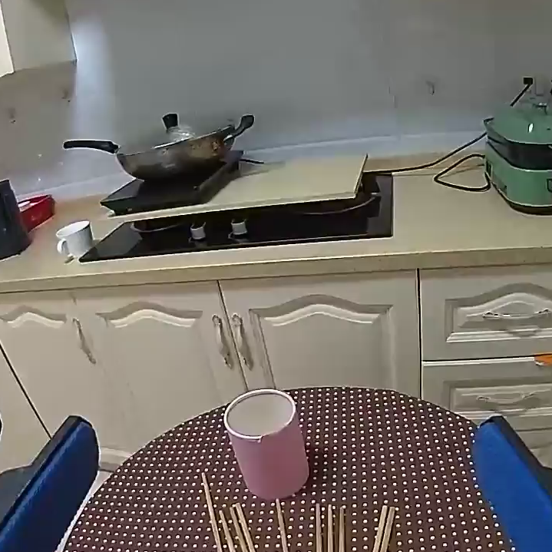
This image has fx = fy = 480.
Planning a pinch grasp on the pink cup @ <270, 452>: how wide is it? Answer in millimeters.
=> 76
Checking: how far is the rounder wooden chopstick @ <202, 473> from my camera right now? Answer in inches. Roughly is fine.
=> 22
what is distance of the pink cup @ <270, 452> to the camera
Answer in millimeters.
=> 481
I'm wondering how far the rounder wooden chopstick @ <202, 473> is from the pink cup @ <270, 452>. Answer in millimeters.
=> 141
